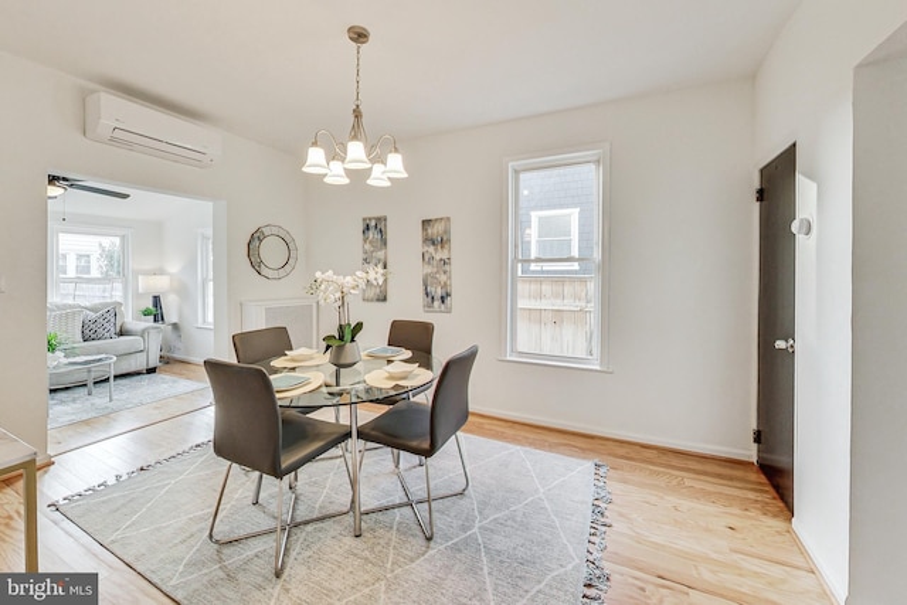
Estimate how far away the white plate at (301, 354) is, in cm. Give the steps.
Endpoints: (285, 355), (317, 352)
Actual span ≈ 20.4 cm
Span in the image = √((317 − 285)² + (355 − 352)²) = 32 px
Focal length ≈ 390 px
Depth = focal length × actual span ÷ span in the image = 390 × 20.4 ÷ 32 = 248.6 cm
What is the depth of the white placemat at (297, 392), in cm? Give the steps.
Endpoints: (275, 393), (325, 375)
Actual span ≈ 25.2 cm
Span in the image = √((325 − 275)² + (393 − 375)²) = 53 px
Depth = focal length × actual span ÷ span in the image = 390 × 25.2 ÷ 53 = 185.4 cm
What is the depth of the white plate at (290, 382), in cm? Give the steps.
Endpoints: (272, 384), (310, 377)
Actual span ≈ 18.8 cm
Span in the image = √((310 − 272)² + (384 − 377)²) = 39 px
Depth = focal length × actual span ÷ span in the image = 390 × 18.8 ÷ 39 = 188.0 cm
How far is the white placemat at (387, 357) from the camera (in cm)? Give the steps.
Endpoints: (363, 354), (412, 354)
Actual span ≈ 31.6 cm
Span in the image = 412 − 363 = 49 px
Depth = focal length × actual span ÷ span in the image = 390 × 31.6 ÷ 49 = 251.5 cm
